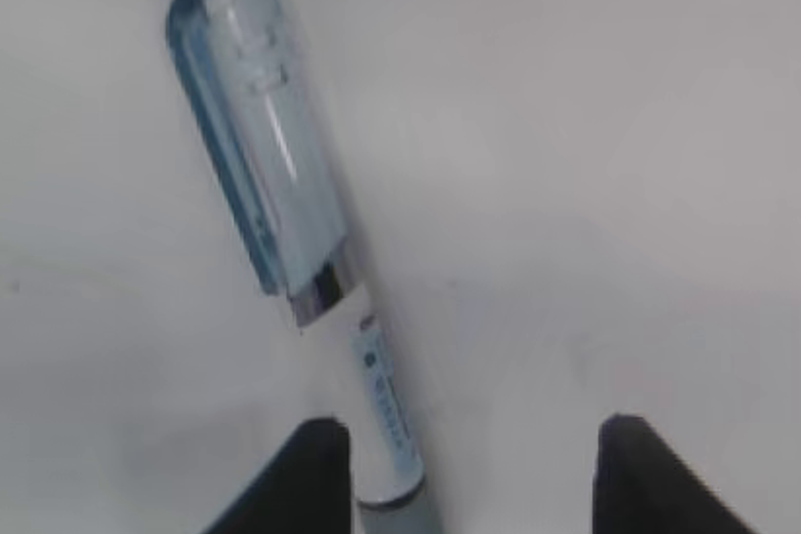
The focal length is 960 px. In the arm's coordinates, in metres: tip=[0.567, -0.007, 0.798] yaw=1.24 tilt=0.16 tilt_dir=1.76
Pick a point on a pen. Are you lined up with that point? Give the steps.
Pen: at (228, 38)
Spot straight below the gripper: (442, 373)
Gap right in the image ~ -0.030 m
Gap up in the image ~ 0.053 m
Image right, in the arm's axes = (cos(yaw), sin(yaw)) = (cos(1.24), sin(1.24)) = (0.325, 0.946)
Image up, in the arm's axes = (-sin(yaw), cos(yaw)) = (-0.946, 0.325)
Move = gap right * image right + gap up * image up = -0.030 * (0.325, 0.946) + 0.053 * (-0.946, 0.325) = (-0.060, -0.011) m
Target = tip + move = (0.567, -0.007) + (-0.060, -0.011) = (0.507, -0.018) m
Distance to move = sqrt((-0.060)**2 + (-0.011)**2) = 0.061 m
Lined up (within 0.02 m)? 0.061 >= 0.02, so no
